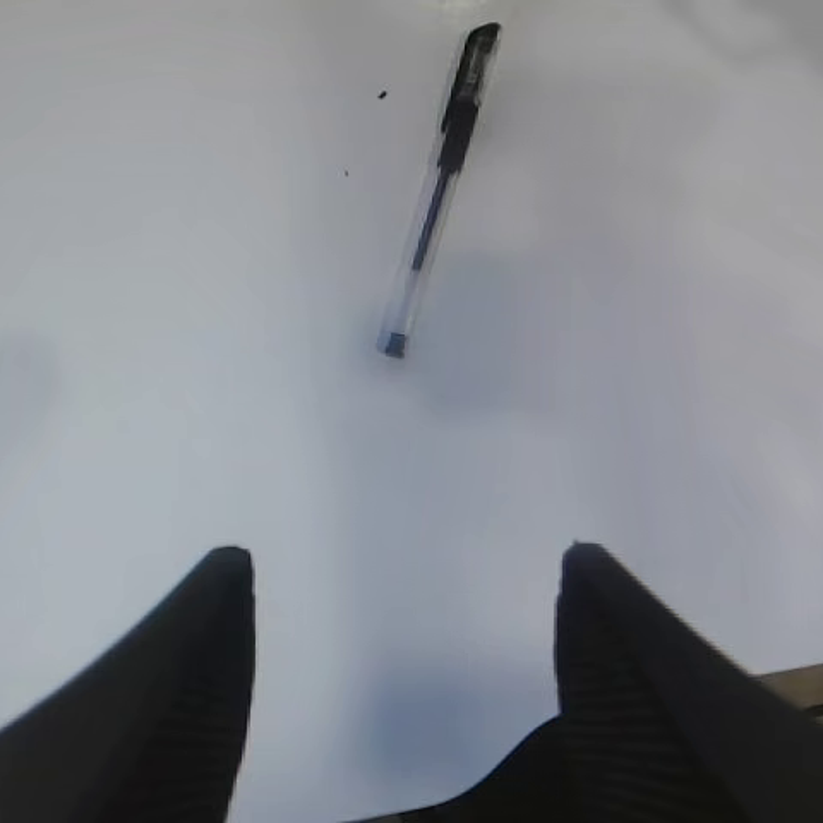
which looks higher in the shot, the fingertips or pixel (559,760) In the shot, the fingertips appear higher than pixel (559,760).
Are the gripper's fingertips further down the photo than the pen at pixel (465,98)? Yes.
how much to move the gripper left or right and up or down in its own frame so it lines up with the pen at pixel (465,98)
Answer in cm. Go 2.7 centimetres to the right and 5.7 centimetres up.
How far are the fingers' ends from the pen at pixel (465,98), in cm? It's 27.9 centimetres.
